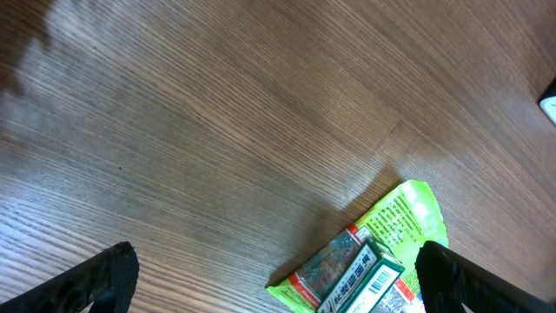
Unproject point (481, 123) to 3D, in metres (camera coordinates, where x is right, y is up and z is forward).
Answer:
(0.212, 0.035, 0.293)

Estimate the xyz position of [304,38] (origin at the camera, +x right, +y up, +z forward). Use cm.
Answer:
(2.0, 9.3, 22.0)

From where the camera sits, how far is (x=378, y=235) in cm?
26.5

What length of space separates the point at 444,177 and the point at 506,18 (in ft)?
0.532

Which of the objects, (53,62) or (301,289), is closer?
(53,62)

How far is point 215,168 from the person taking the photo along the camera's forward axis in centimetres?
22.8

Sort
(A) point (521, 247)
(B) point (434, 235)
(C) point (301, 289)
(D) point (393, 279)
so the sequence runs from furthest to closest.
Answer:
1. (A) point (521, 247)
2. (B) point (434, 235)
3. (C) point (301, 289)
4. (D) point (393, 279)

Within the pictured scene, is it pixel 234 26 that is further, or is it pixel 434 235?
pixel 434 235

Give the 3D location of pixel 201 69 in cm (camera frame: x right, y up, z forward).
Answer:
(-5.7, 6.4, 20.5)

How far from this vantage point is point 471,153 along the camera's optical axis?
30.0 cm

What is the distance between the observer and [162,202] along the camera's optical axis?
0.224m

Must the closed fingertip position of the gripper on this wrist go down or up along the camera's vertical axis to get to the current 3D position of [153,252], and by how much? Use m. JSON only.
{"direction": "down", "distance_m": 0.045}

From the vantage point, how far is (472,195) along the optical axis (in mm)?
318

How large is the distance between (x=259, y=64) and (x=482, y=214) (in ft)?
1.030

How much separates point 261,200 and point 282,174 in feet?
0.097

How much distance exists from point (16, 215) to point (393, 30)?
323 millimetres

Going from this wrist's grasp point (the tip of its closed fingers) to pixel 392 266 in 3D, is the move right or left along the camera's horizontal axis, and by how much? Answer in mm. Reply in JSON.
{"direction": "right", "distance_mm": 94}

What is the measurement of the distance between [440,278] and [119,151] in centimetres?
20.9

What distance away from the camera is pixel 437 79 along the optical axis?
0.263m

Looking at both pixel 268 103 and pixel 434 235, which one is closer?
pixel 268 103

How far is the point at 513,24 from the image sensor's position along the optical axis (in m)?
0.270

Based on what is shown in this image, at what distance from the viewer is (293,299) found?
27.2 centimetres

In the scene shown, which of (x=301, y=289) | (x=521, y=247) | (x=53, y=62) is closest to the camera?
(x=53, y=62)

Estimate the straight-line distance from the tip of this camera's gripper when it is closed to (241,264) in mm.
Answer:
180

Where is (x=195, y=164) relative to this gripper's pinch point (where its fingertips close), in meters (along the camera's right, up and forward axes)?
(-0.066, 0.028, 0.128)

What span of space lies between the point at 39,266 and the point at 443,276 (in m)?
0.269

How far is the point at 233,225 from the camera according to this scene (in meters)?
0.246
